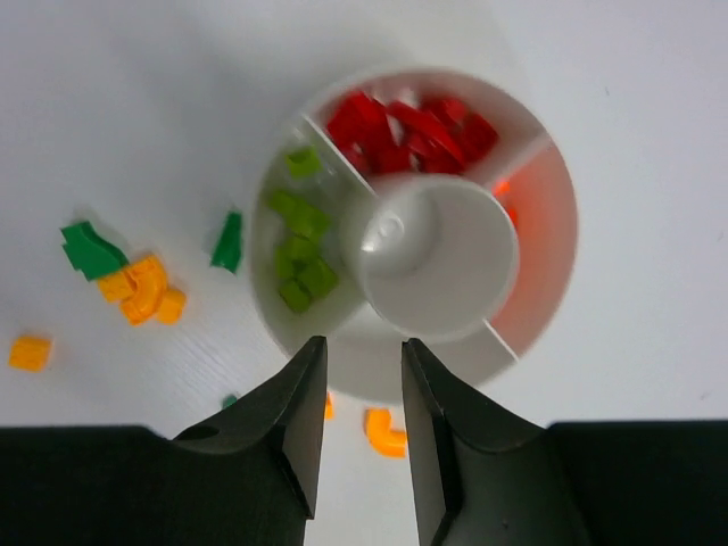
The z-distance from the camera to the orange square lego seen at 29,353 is 25.4 centimeters.
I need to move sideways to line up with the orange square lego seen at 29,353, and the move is 19.4 centimeters to the left.
